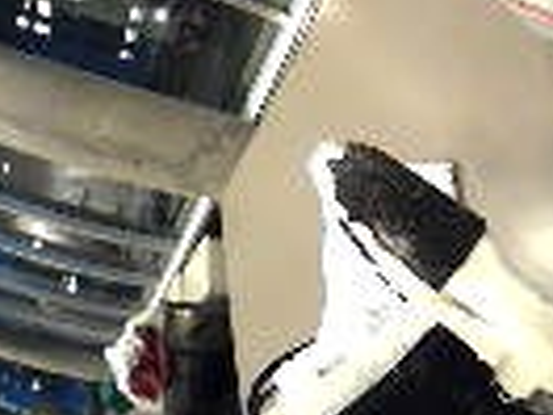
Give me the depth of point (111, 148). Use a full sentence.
Point (111, 148) lies at roughly 164 cm from the camera.

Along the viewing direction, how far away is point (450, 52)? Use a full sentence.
From where the picture was taken, point (450, 52) is about 38 cm away.

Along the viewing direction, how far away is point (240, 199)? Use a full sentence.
Point (240, 199) appears at a camera distance of 102 cm.

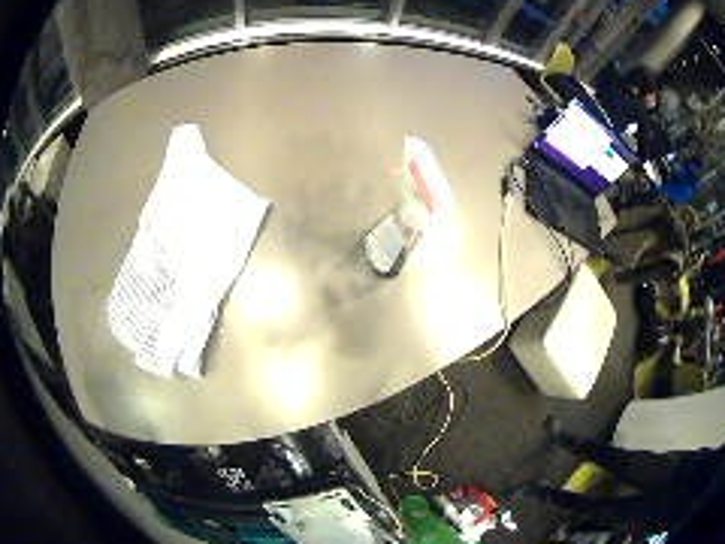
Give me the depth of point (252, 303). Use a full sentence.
Point (252, 303) lies at roughly 36 cm from the camera.

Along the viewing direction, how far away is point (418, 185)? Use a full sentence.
From where the picture was taken, point (418, 185) is about 18 cm away.

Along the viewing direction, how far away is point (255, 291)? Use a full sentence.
Point (255, 291) appears at a camera distance of 36 cm.

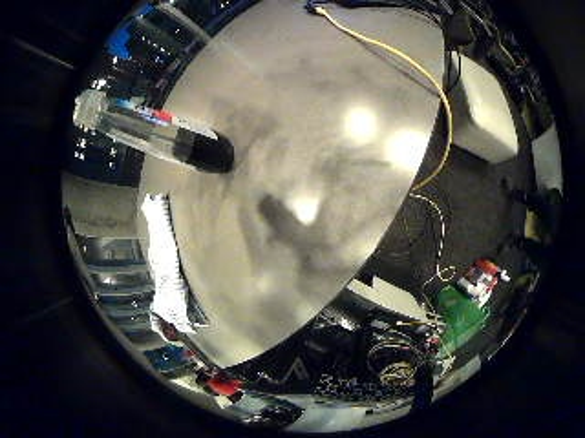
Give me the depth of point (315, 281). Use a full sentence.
Point (315, 281) lies at roughly 11 cm from the camera.

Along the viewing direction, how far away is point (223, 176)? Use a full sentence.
From where the picture was taken, point (223, 176) is about 16 cm away.

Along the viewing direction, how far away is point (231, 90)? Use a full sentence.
Point (231, 90) appears at a camera distance of 19 cm.

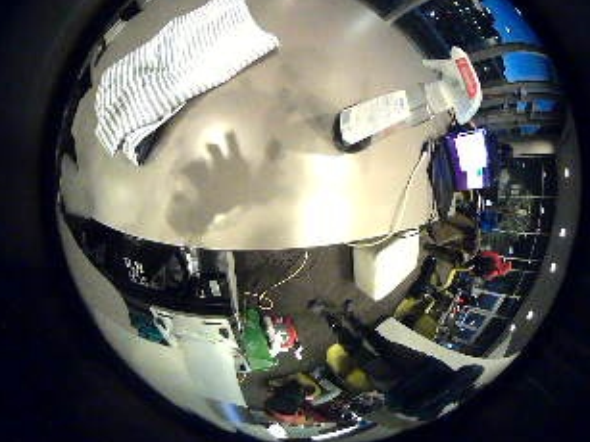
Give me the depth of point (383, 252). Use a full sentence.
Point (383, 252) lies at roughly 90 cm from the camera.

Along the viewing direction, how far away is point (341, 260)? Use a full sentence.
From where the picture was taken, point (341, 260) is about 124 cm away.

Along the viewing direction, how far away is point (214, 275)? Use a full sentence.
Point (214, 275) appears at a camera distance of 57 cm.

